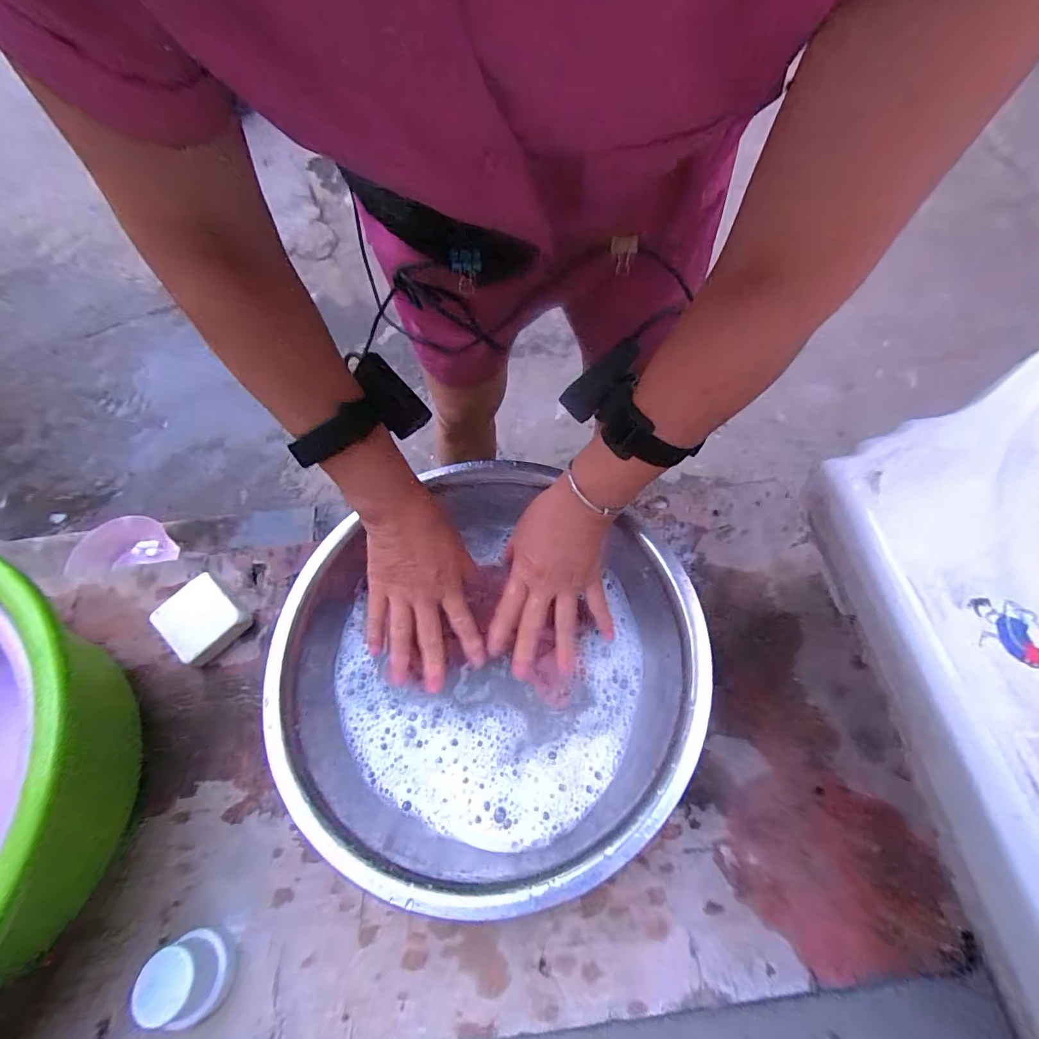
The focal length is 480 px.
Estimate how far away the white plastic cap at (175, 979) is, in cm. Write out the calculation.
Endpoints: (130, 1016), (233, 947)
Actual span ≈ 9.6 cm
Span in the image = √((233 - 130)² + (1016 - 947)²) = 124 px
Depth = focal length × actual span / span in the image = 480 × 9.6 / 124 = 37.2 cm
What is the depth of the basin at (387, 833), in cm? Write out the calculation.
Endpoints: (486, 463), (486, 921)
Actual span ≈ 41.3 cm
Span in the image = 921 - 463 = 458 px
Depth = focal length × actual span / span in the image = 480 × 41.3 / 458 = 43.3 cm
